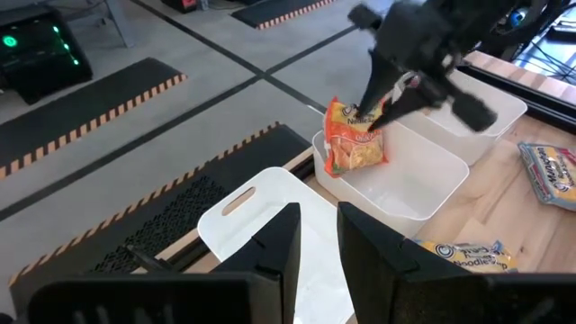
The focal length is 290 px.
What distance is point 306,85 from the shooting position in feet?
6.875

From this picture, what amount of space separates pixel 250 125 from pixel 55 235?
1.141 m

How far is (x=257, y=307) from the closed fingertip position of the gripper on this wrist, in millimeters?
73

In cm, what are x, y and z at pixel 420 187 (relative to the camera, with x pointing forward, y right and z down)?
(47.6, 21.3, 3.8)

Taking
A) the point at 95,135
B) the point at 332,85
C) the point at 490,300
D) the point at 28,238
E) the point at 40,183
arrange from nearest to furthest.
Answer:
1. the point at 490,300
2. the point at 28,238
3. the point at 40,183
4. the point at 95,135
5. the point at 332,85

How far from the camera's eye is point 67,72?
2.107m

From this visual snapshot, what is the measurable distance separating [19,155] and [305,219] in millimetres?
2074

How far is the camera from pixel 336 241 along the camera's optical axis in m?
0.403

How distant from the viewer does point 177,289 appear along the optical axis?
0.035 m

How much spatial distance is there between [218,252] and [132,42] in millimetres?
2805

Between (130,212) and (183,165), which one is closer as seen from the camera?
(130,212)

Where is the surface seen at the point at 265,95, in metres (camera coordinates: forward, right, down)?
(2.023, -0.176, -0.477)

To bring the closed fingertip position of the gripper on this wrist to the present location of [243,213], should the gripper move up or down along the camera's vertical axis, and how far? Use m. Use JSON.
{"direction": "down", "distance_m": 0.050}

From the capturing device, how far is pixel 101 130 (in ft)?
6.015

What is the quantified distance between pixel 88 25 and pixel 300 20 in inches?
76.37

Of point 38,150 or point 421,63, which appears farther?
point 38,150

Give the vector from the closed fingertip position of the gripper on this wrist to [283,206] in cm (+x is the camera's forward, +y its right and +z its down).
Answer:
(34.1, -2.1, 4.5)

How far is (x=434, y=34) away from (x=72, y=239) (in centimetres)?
165.9

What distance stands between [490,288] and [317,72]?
7.524ft

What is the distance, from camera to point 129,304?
1.42 inches

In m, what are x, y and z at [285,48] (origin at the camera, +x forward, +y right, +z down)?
(2.452, -0.040, -0.981)

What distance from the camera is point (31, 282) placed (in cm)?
121.2

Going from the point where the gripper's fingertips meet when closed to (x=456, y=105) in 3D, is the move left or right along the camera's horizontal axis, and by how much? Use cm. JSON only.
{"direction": "right", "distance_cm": 14.3}

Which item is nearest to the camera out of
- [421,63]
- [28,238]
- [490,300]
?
[490,300]

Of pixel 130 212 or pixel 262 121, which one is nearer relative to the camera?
pixel 130 212

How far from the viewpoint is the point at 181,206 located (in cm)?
79.0

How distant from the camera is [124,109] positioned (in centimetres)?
196.7
